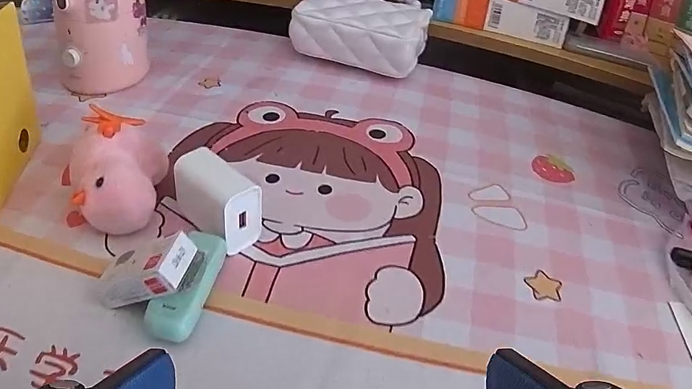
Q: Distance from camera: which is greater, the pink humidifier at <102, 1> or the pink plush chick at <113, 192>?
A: The pink humidifier
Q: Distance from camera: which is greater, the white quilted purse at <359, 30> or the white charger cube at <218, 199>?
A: The white quilted purse
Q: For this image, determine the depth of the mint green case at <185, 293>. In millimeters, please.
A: Roughly 262 mm
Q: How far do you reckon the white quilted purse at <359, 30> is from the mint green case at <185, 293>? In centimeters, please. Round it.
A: Roughly 31 cm
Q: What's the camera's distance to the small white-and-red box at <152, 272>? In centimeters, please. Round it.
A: Roughly 24 cm
